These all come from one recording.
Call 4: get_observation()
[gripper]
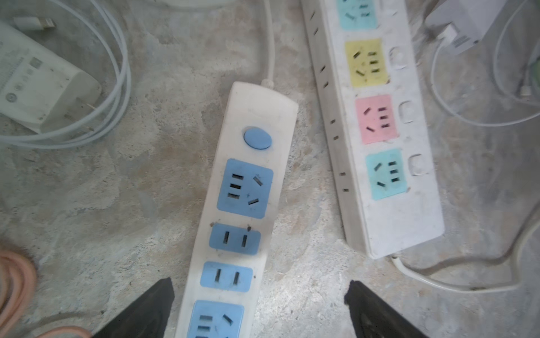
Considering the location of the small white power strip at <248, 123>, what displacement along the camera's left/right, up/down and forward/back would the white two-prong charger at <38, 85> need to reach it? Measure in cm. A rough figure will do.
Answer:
13 cm right, 2 cm down and 2 cm forward
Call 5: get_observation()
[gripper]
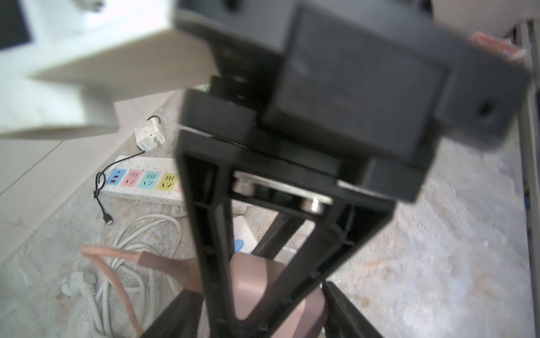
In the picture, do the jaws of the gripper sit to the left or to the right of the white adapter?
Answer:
Right
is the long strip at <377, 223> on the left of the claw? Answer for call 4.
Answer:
No
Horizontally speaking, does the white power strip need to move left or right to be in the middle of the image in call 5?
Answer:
Right
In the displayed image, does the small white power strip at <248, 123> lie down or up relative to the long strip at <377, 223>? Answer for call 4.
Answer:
Up
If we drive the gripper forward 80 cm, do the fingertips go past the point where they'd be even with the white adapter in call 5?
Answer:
Yes
